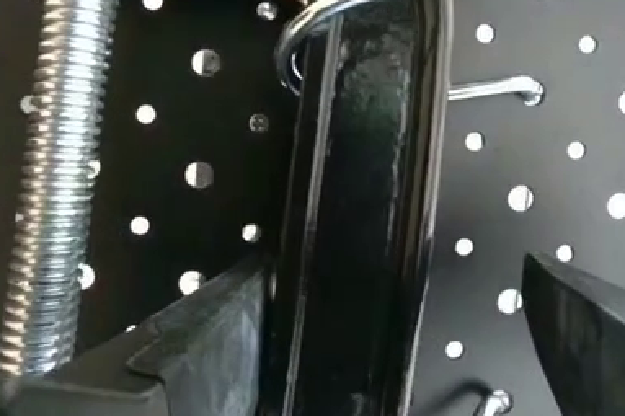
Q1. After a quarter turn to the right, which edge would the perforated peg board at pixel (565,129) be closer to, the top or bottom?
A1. bottom

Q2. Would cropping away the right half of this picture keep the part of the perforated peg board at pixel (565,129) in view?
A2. no

